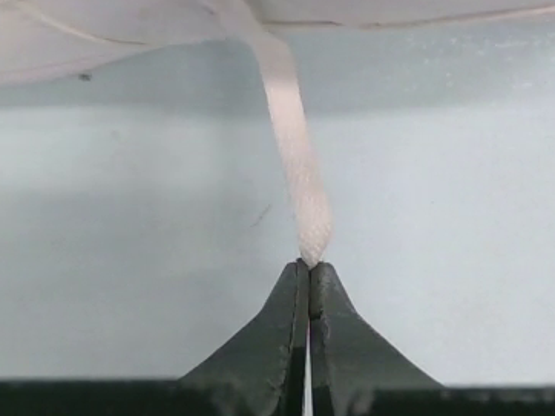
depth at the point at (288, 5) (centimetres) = 10
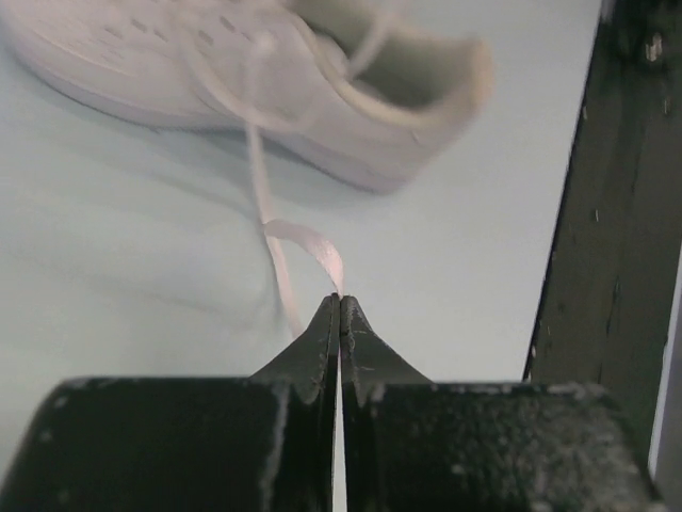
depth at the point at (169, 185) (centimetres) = 28
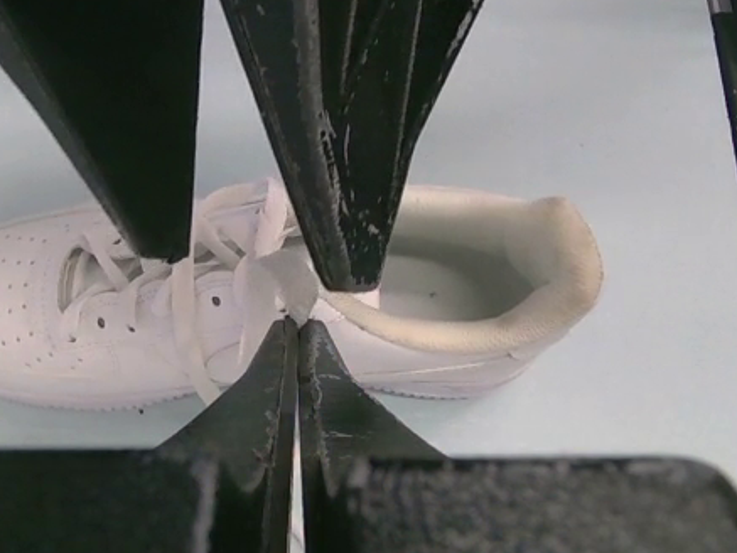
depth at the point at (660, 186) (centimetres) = 37
